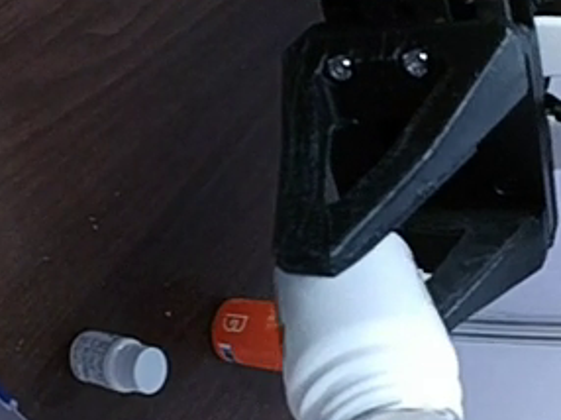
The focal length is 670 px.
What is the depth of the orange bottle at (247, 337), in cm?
51.5
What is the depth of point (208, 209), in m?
0.511
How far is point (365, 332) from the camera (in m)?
0.112
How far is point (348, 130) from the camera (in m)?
0.173
